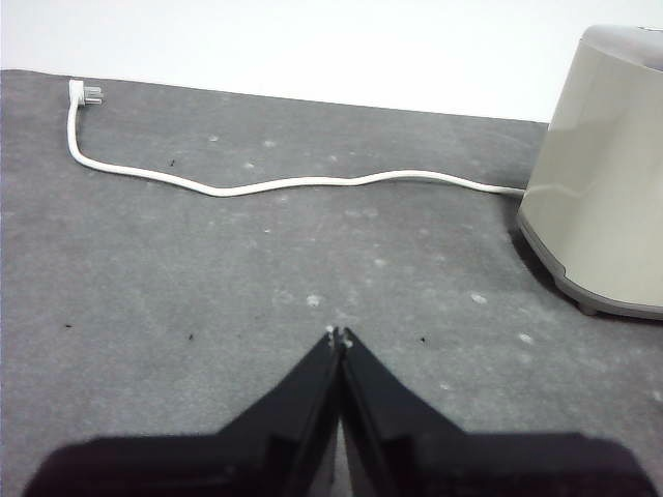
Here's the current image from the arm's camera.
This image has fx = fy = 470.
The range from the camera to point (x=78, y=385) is twenty-five centimetres.
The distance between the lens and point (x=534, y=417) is twenty-seven centimetres.
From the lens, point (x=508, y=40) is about seventy-three centimetres away.
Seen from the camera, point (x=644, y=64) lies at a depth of twenty-eight centimetres.
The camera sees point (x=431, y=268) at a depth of thirty-eight centimetres.
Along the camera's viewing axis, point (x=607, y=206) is thirty-one centimetres out.
